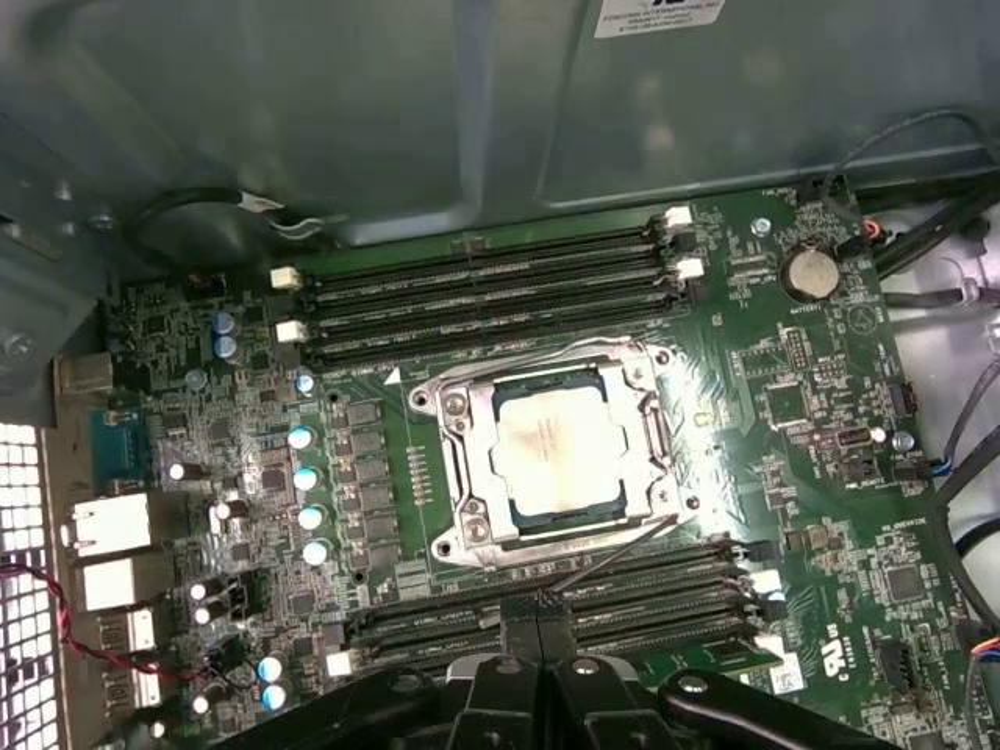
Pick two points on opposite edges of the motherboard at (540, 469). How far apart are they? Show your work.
Physical size ≈ 30.0 cm
Endpoints: (94, 469), (928, 469)
Size in the image = 928 - 94 = 834 px
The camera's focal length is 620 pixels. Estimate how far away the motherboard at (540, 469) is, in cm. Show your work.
Distance = focal length * physical size / size in the image = 620 * 30.0 / 834 = 22.3 cm
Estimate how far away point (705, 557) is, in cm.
22.6
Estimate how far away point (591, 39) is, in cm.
14.9
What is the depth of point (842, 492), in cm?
23.6
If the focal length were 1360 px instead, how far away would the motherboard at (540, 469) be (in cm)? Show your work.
Distance = focal length * physical size / size in the image = 1360 * 30.0 / 834 = 48.9 cm
